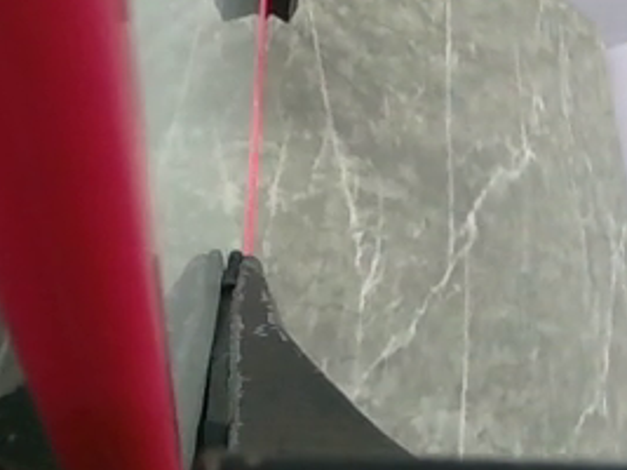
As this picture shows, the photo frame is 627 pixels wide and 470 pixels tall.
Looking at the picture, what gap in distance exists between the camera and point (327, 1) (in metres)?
0.503

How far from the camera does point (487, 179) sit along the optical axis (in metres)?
0.632

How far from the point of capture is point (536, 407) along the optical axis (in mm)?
613

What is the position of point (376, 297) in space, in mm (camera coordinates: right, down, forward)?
(32, 31, 479)

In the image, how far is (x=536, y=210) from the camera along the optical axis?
0.695 meters

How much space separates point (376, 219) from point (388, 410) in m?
0.099

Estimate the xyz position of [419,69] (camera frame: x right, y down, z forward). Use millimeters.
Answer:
(66, -105, 581)

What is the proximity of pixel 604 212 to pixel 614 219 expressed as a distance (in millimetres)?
26

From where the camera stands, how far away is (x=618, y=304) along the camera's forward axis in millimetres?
806

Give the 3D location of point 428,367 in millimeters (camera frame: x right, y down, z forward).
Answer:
(61, 70, 507)

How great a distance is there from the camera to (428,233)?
541 mm

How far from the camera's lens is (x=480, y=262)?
592 mm

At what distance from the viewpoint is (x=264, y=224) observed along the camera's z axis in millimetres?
413

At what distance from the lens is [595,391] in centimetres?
71.0
